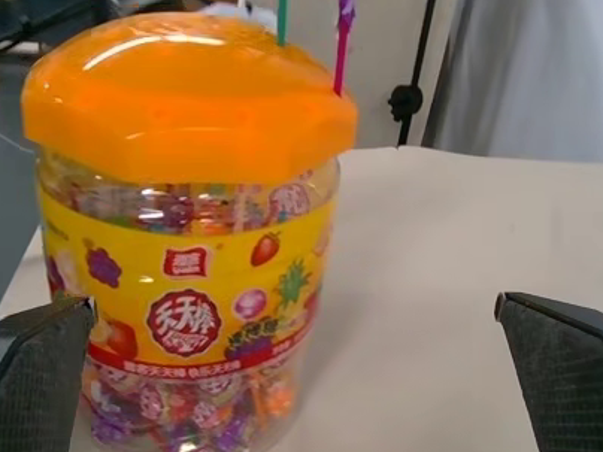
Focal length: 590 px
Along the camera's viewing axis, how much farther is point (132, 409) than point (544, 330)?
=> about 180 millimetres
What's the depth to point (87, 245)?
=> about 228 millimetres
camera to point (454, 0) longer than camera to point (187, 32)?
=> yes
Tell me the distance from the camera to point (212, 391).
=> about 271 millimetres
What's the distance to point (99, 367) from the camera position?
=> about 259 millimetres
